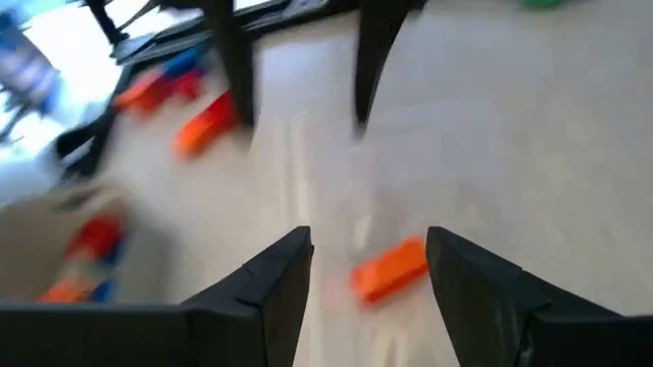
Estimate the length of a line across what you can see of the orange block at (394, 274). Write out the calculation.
Physical size ~ 2.8 cm
Opposite edges: (383, 255), (402, 288)
Size in the image = sqrt((402 - 383)**2 + (288 - 255)**2) = 38 px
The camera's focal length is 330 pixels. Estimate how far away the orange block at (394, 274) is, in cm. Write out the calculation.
Distance from the camera = focal length * physical size / size in the image = 330 * 2.8 / 38 = 24.3 cm
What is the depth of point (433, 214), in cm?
29.4
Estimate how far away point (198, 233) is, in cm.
34.0
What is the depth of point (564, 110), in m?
0.321
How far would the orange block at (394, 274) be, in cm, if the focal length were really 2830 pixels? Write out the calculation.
Distance from the camera = focal length * physical size / size in the image = 2830 * 2.8 / 38 = 208.5 cm
